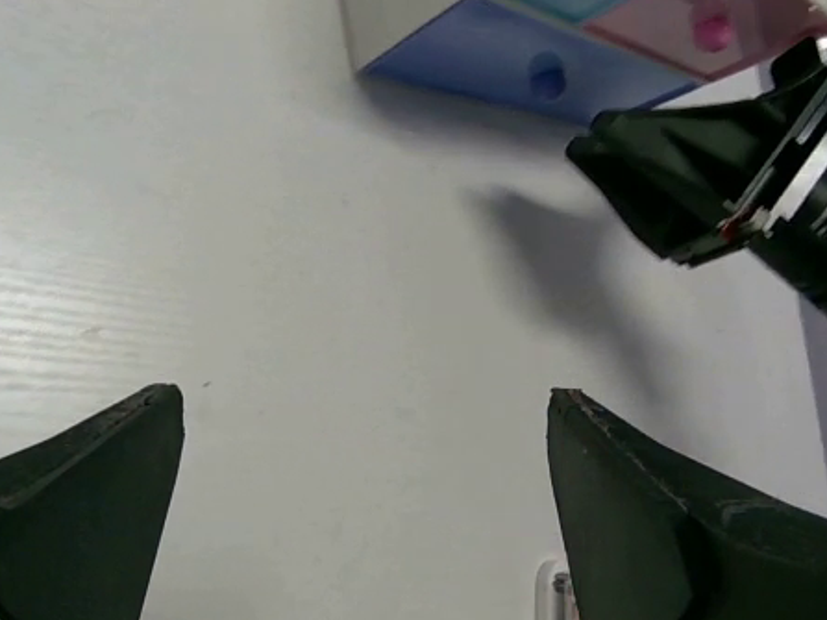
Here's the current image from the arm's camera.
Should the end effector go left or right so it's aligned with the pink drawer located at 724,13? Right
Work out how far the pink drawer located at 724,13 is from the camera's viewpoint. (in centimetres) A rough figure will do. Approximately 36 centimeters
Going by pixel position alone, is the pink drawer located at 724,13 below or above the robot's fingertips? Above
